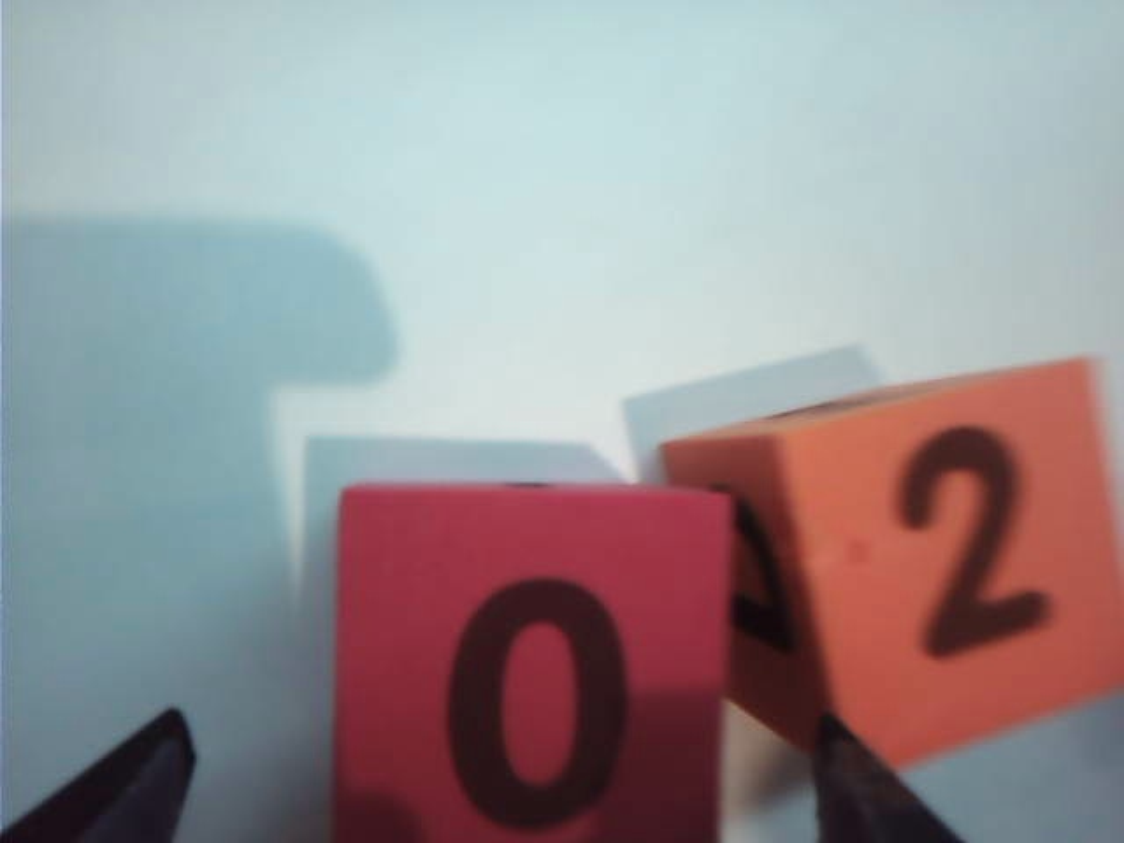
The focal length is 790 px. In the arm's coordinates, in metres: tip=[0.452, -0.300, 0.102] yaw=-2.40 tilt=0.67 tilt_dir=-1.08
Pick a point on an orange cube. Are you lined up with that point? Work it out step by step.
Orange cube: pixel (926, 575)
Spot straight below the gripper: (495, 732)
Error right in the image ≈ 0.059 m
Error up in the image ≈ 0.020 m
Image right, in the arm's axes = (cos(yaw), sin(yaw)) = (cos(-2.40), sin(-2.40)) = (-0.737, -0.675)
Image up, in the arm's axes = (-sin(yaw), cos(yaw)) = (0.675, -0.737)
Move = error right × image right + error up × image up = 0.059 × (-0.737, -0.675) + 0.020 × (0.675, -0.737) = (-0.030, -0.055) m
New position = tip + move = (0.452, -0.300) + (-0.030, -0.055) = (0.422, -0.355) m
Length of the move = √((-0.030)² + (-0.055)²) = 0.063 m
Lined up (within 0.02 m)? 0.063 ≥ 0.02, so no
